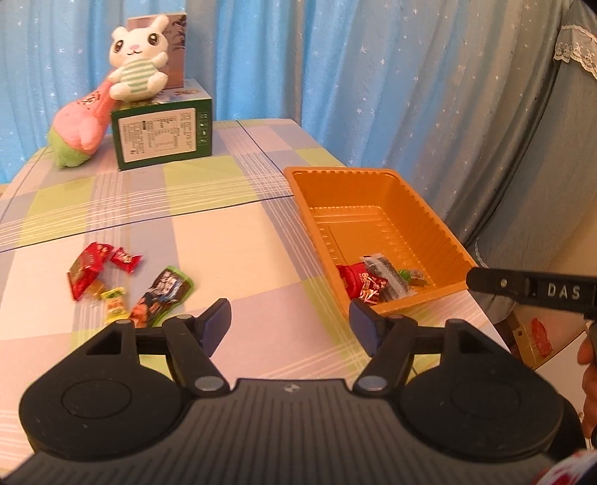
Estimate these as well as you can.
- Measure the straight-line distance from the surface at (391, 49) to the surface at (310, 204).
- 65 cm
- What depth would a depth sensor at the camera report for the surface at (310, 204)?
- 46 cm
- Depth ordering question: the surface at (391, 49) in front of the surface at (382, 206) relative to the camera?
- Nope
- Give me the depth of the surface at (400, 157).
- 102 cm
